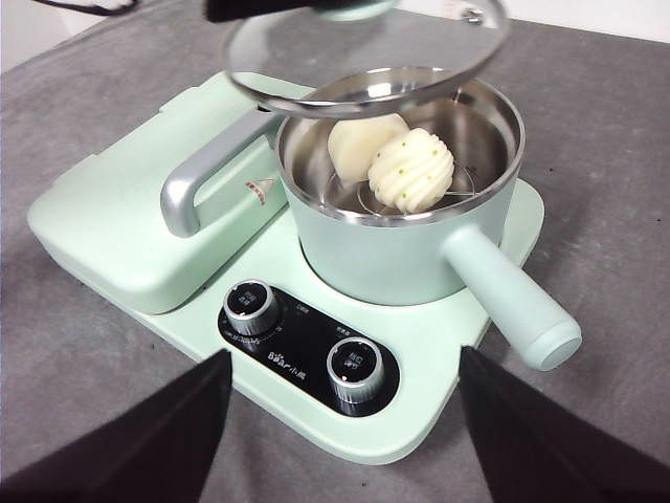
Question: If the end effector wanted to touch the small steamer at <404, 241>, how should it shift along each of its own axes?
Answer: right by 0.034 m / down by 0.021 m / forward by 0.148 m

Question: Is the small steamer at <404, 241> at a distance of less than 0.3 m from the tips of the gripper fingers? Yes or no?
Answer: yes

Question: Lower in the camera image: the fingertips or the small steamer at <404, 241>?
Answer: the fingertips

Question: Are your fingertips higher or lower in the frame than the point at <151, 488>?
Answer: higher

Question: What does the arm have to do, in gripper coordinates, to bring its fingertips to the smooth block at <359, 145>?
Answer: right by 0.011 m / up by 0.021 m / forward by 0.228 m

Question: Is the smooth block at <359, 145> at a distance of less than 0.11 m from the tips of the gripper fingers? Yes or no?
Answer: no

